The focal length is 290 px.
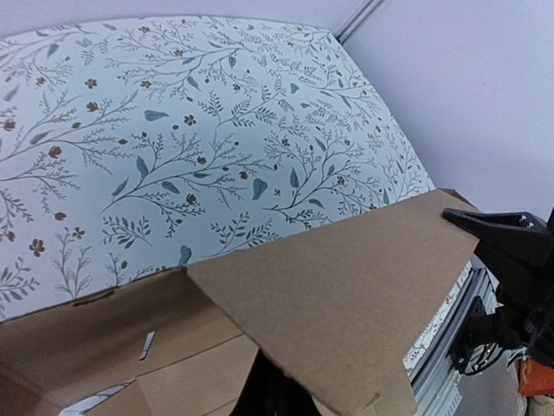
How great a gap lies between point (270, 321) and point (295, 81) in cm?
49.7

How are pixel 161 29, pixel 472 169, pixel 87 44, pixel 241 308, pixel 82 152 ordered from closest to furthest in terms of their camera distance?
pixel 241 308 < pixel 82 152 < pixel 87 44 < pixel 161 29 < pixel 472 169

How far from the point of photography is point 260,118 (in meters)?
0.42

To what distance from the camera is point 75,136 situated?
273 millimetres

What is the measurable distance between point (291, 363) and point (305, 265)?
0.145 ft

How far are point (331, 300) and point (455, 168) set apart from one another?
2.237ft

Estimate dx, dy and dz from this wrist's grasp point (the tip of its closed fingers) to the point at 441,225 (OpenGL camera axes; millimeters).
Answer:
(102, 39, -69)

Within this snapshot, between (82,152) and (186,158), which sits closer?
(82,152)

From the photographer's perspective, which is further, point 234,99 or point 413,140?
point 413,140

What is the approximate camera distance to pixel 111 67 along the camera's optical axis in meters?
0.33

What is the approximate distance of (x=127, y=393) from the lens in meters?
0.20

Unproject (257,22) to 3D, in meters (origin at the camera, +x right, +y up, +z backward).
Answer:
(-0.034, 0.371, -0.529)

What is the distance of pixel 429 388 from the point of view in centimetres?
38.0

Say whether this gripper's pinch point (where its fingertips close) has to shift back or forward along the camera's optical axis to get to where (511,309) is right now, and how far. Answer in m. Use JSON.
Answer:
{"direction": "forward", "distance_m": 0.044}

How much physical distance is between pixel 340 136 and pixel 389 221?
14.56 inches

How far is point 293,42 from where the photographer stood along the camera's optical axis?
56.1 centimetres

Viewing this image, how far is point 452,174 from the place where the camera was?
62.6 centimetres

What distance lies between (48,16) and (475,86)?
0.81m

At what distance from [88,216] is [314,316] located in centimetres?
26.2

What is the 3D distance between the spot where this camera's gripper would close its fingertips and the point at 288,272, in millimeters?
30

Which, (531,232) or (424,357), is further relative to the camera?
(424,357)

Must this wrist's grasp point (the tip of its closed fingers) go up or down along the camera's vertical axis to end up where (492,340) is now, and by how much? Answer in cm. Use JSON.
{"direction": "down", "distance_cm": 21.1}

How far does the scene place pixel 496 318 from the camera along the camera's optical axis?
430mm

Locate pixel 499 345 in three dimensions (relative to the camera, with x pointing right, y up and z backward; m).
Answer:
(0.431, -0.271, -0.407)

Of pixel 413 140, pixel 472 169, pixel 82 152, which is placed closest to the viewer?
pixel 82 152

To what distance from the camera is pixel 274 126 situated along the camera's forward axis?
1.406 feet

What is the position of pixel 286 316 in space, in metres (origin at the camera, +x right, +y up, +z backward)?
(0.003, -0.032, -0.081)
